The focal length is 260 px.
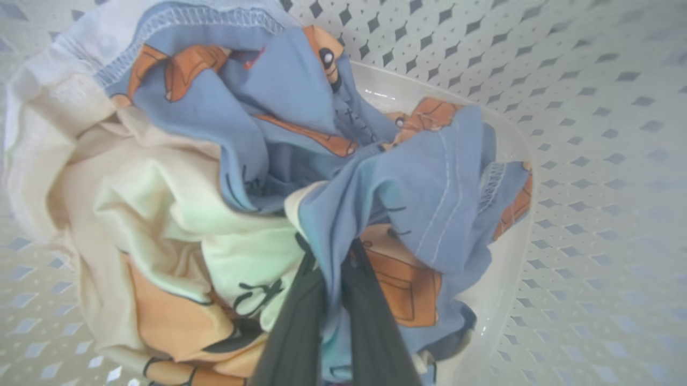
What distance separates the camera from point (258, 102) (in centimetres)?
11.3

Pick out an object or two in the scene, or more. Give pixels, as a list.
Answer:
- clothes [258,161]
